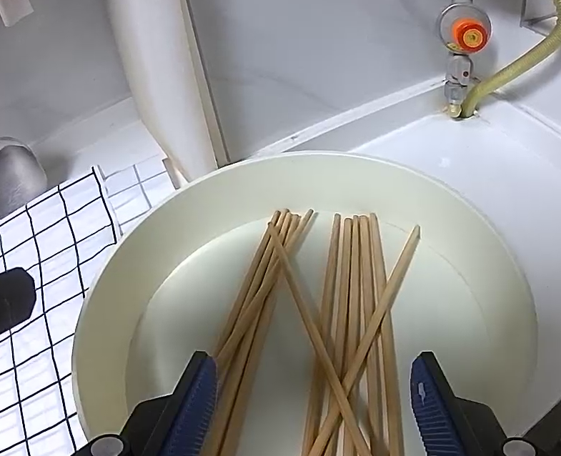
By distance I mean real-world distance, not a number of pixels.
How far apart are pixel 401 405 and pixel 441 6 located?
1.363ft

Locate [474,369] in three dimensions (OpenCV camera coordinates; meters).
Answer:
(0.128, 0.093, 0.260)

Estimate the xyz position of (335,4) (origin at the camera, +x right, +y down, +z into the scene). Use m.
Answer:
(0.047, -0.208, 0.369)

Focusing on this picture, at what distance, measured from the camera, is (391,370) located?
0.268m

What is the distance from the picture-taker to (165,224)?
0.342 meters

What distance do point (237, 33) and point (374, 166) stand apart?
16.0 centimetres

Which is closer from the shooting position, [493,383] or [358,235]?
[493,383]

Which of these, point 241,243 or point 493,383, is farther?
point 241,243

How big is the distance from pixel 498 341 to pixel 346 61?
302 mm

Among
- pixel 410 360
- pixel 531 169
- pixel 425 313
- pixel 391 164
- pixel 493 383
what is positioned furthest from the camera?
pixel 531 169

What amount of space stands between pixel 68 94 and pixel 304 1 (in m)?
0.361

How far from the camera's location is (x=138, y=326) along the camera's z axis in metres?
0.326

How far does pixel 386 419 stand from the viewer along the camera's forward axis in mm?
249

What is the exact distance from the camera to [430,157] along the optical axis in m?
0.456

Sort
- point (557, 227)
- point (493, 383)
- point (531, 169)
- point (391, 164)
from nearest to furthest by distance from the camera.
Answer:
1. point (493, 383)
2. point (391, 164)
3. point (557, 227)
4. point (531, 169)

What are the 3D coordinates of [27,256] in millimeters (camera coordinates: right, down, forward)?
(-288, 28, 439)

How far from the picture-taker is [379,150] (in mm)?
475

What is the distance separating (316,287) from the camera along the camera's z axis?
328 mm

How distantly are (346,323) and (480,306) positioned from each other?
0.100m

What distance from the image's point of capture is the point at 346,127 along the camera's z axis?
0.456 meters

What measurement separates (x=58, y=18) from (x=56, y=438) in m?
0.477

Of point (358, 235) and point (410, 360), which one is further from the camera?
point (358, 235)

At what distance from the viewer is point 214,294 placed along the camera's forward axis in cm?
33.8
